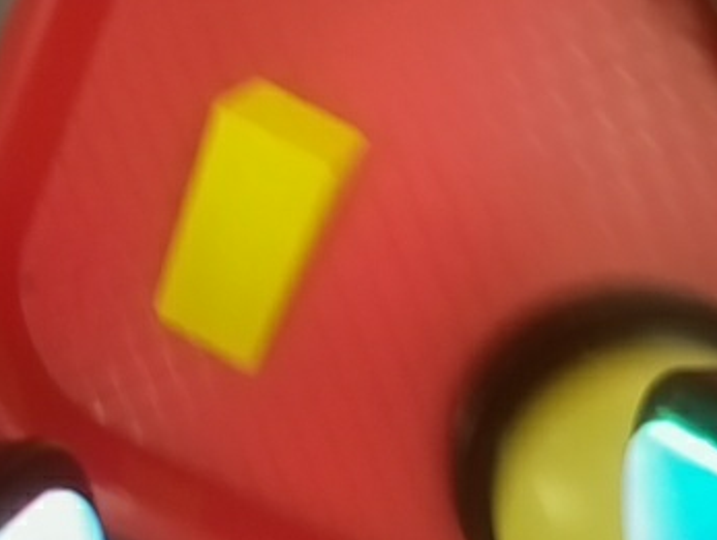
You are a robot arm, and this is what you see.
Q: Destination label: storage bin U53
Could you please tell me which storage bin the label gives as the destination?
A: The label gives storage bin U53 as the destination.
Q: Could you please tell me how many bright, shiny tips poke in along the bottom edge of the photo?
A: Two tips
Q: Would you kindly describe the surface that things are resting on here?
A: A red, tray-like surface
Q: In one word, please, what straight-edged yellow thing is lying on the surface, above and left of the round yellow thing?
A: Block
Q: Please tell me the depth of the spot at (585, 528) as seen from the camera.
A: The depth is 5.3 inches.
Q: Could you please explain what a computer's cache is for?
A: A cache keeps frequently used data close at hand so that it can be fetched more quickly.
Q: From this vantage point, how far off is the wedge at (257, 218)?
A: It's 6.0 inches away.
